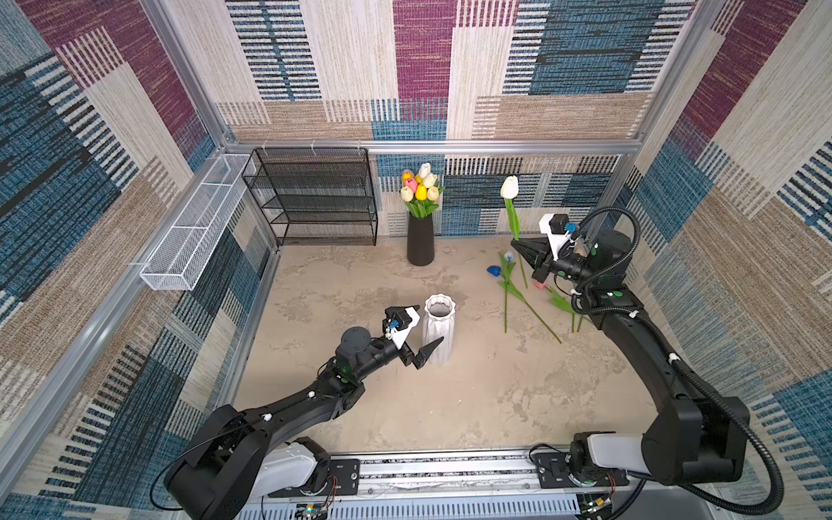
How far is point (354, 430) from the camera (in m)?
0.816
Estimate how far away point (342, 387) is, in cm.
63.0
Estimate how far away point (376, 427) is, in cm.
82.1
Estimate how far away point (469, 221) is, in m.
1.241
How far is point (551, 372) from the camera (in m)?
0.909
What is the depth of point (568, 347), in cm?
96.0
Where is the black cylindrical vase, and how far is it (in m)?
(420, 232), 1.080 m
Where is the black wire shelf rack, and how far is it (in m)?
(339, 207), 1.172 m
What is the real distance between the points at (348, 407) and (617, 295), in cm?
54.5
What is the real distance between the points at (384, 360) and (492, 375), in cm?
36.8
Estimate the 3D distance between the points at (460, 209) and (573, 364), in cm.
62.5
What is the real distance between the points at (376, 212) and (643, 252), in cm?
85.4
